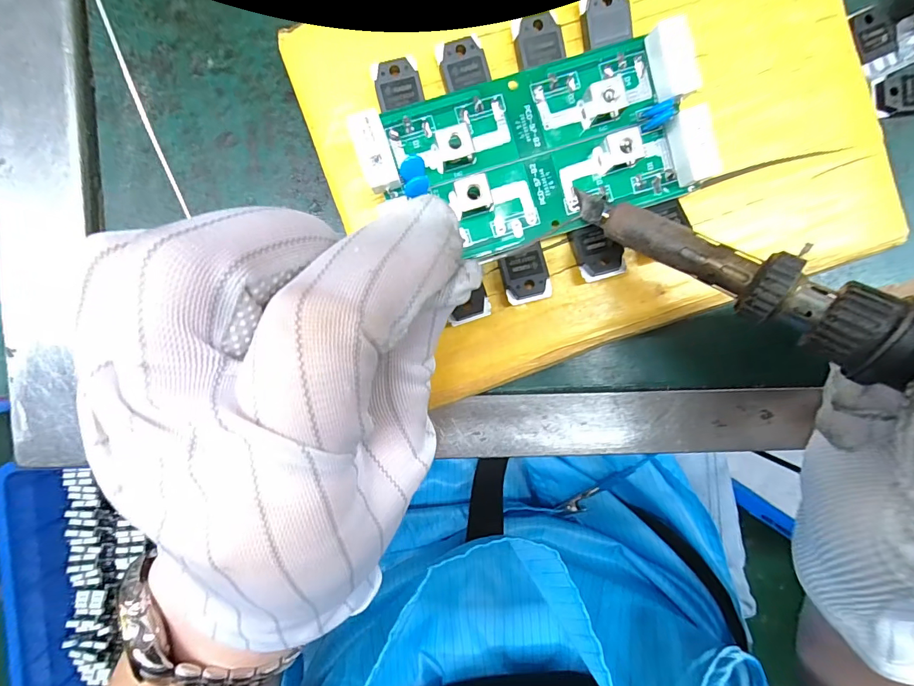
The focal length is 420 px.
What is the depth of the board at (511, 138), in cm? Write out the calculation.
Edge pixels: (364, 178), (701, 75)
Real size ≈ 11.4 cm
Size in the image = √((701 − 364)² + (178 − 75)²) = 352 px
Depth = focal length × real size / size in the image = 420 × 11.4 / 352 = 13.6 cm
